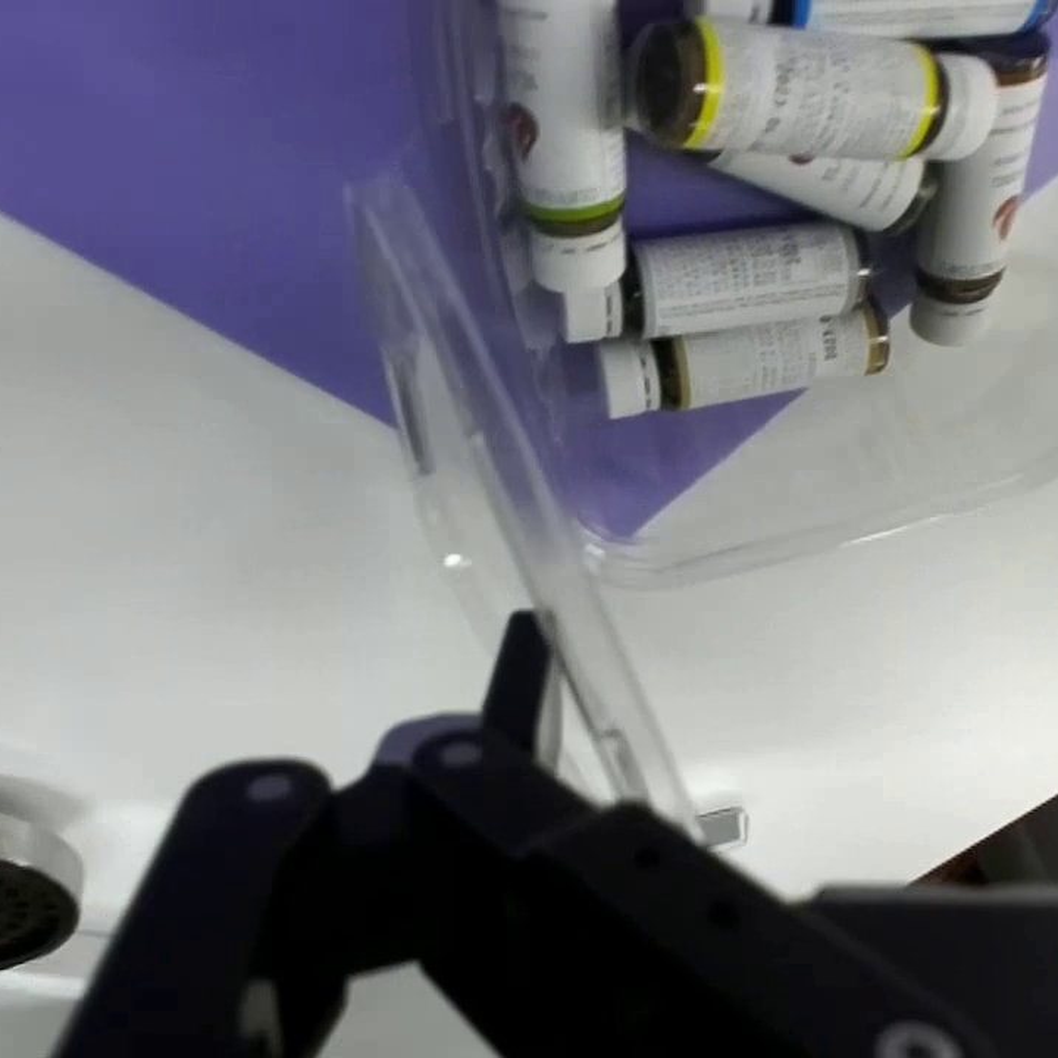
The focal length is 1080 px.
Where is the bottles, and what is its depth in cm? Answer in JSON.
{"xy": [742, 278], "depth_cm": 25.9}
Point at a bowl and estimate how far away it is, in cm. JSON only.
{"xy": [1014, 425], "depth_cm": 36.4}
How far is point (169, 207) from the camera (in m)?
0.246
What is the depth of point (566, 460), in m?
0.328
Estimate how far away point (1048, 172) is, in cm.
29.2
